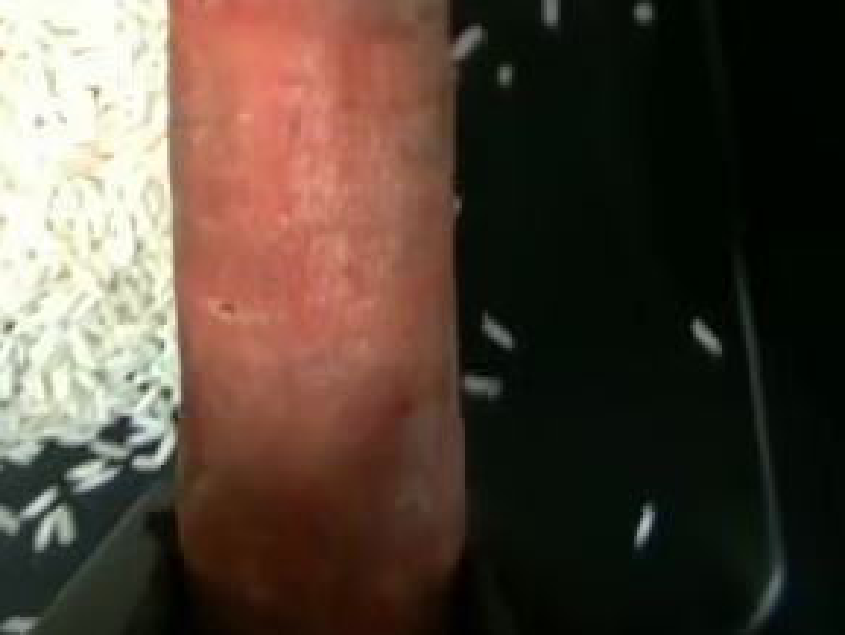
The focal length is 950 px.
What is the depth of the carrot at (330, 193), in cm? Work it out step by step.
Real size: about 2.2 cm
Opposite edges: (174, 197), (452, 191)
Size in pixels = sqrt((452 - 174)^2 + (197 - 191)^2) = 278 px
Depth = focal length * real size / size in pixels = 950 * 2.2 / 278 = 7.5 cm
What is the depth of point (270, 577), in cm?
7.4
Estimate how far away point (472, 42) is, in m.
0.146
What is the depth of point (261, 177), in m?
0.072
